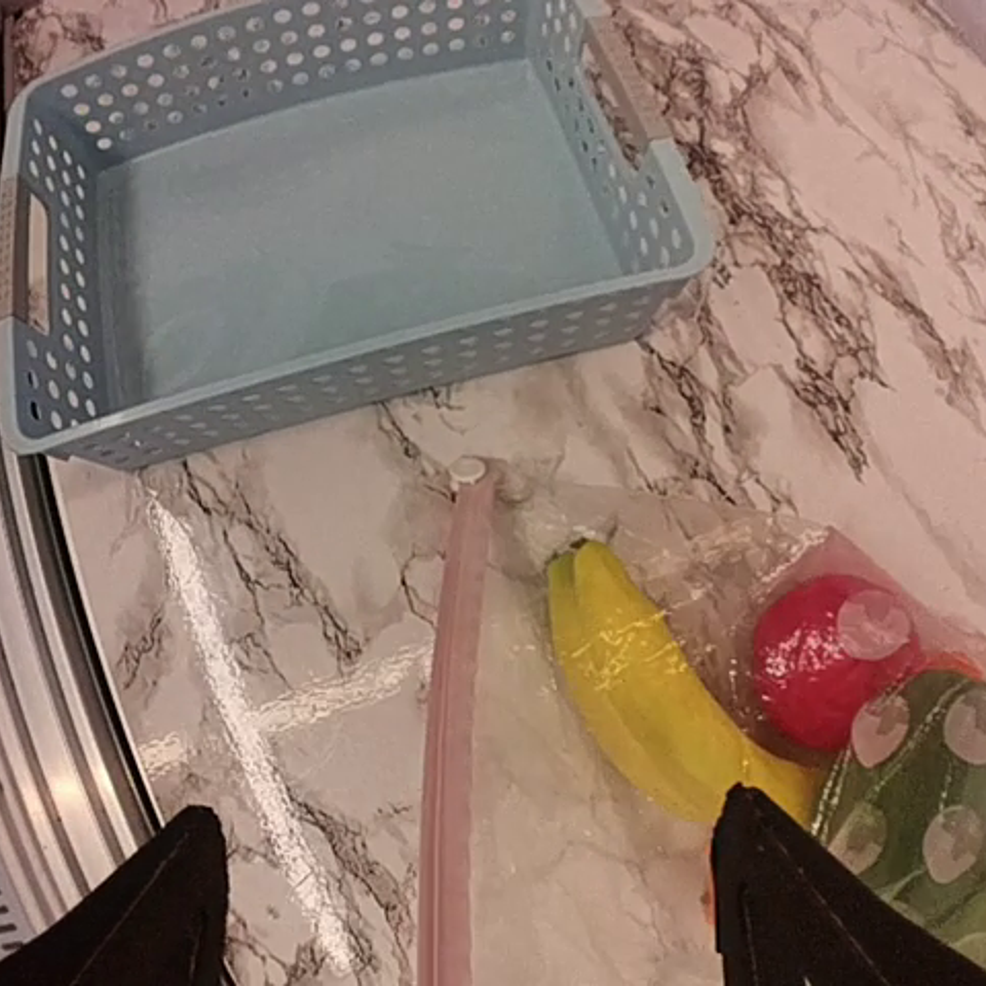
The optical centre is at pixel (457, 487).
Operator: In mm, what are the coordinates of the yellow banana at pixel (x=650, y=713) in a camera-aligned frame (x forward, y right, z up) whose origin is the gripper's fingertip point?
Robot: (149, 69, -30)
